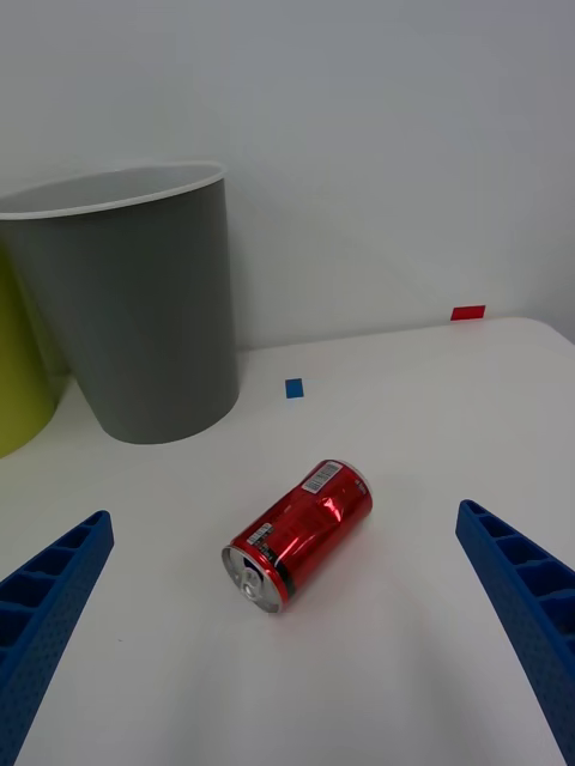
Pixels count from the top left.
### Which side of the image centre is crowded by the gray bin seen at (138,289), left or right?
Left

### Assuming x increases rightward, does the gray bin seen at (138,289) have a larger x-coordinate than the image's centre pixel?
No

